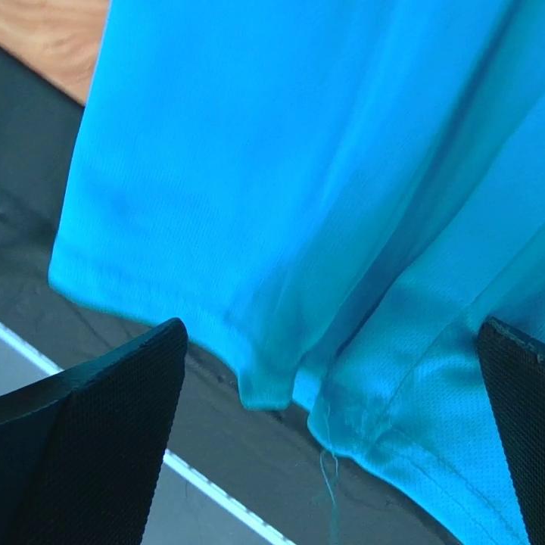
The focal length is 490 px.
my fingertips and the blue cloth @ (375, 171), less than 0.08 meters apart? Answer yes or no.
yes
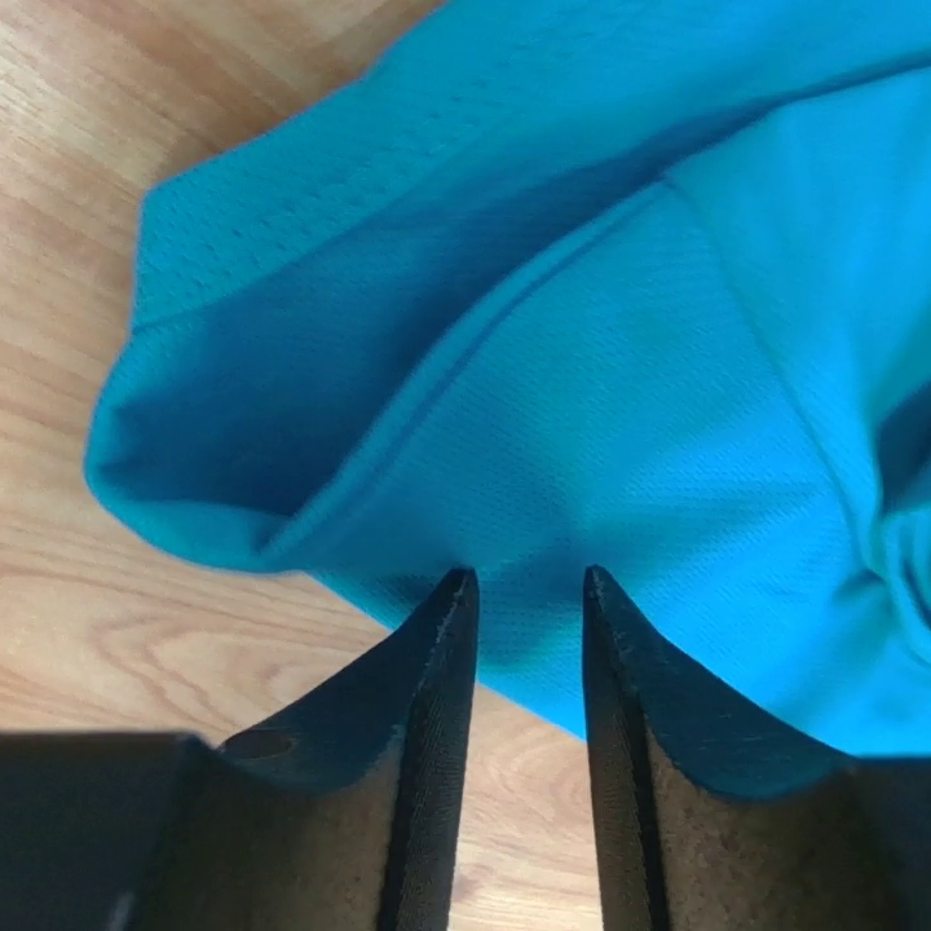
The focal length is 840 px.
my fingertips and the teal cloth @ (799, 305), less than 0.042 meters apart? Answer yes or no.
no
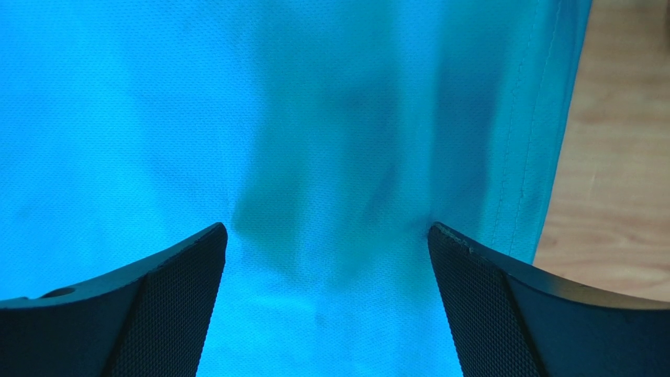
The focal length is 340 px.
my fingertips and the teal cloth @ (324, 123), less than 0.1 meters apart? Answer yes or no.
yes
